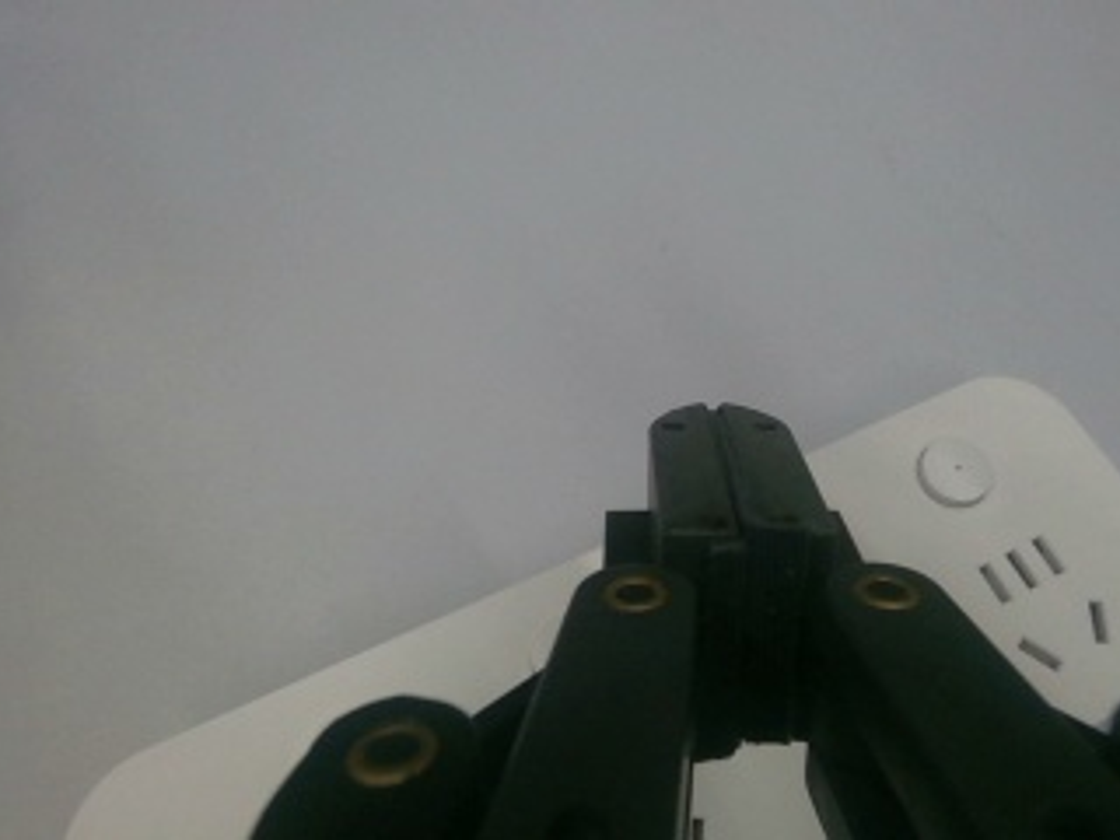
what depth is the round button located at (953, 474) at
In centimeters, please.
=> about 15 centimeters
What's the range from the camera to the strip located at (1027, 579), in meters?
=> about 0.14 meters
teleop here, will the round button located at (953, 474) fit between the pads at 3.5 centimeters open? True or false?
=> true
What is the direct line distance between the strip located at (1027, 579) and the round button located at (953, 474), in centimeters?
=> about 2 centimeters
